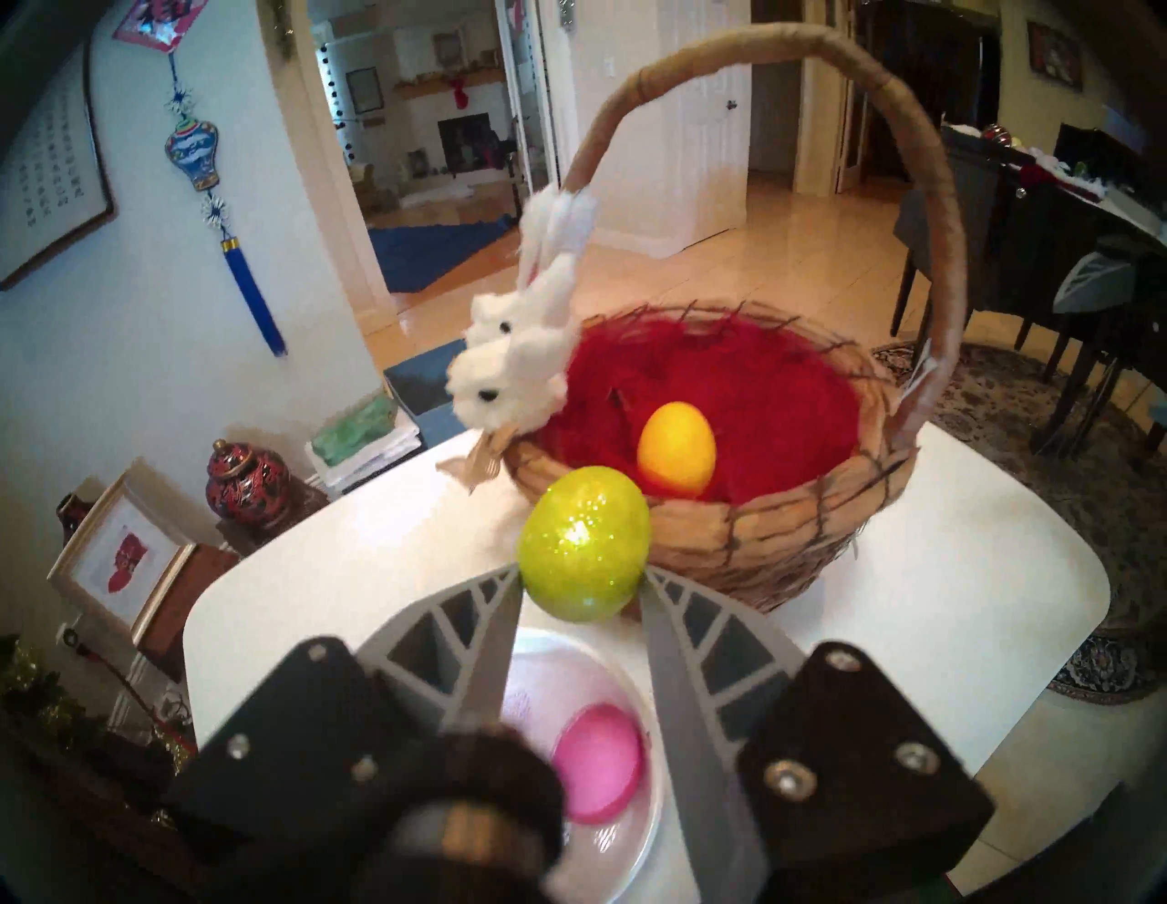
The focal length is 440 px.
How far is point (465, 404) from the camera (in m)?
0.22
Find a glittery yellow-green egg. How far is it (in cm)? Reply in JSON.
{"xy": [583, 545], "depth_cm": 11.5}
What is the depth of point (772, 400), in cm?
26.9
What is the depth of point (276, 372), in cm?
118.6
